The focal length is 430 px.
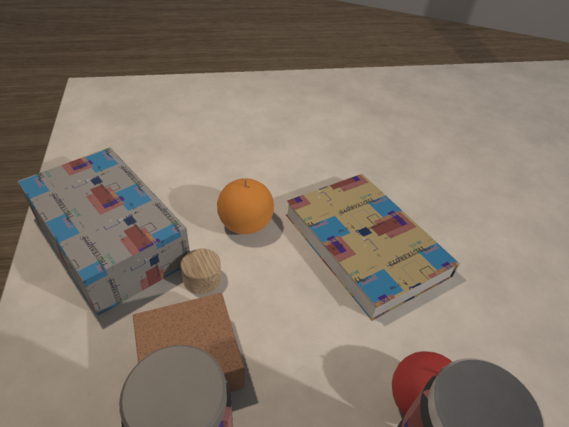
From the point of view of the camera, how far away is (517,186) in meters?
0.615

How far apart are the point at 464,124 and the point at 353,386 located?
0.520 meters

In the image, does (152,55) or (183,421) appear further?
(152,55)

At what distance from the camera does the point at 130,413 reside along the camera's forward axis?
22.6cm

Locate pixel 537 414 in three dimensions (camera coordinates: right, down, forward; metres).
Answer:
(0.139, 0.110, 0.234)

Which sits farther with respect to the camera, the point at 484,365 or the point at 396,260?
the point at 396,260

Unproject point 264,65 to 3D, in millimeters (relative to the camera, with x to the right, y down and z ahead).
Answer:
(-104, -789, 2270)

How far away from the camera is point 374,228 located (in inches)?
19.67

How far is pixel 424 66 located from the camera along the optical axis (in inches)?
34.56

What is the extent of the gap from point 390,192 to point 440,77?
15.33 inches

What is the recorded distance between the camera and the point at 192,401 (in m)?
0.233

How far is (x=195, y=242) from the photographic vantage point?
1.640ft

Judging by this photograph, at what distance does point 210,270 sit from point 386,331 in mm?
190

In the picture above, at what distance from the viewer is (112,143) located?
0.626m

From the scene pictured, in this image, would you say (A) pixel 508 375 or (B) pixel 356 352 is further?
(B) pixel 356 352

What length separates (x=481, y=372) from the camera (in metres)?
0.250

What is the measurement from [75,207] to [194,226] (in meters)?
0.133
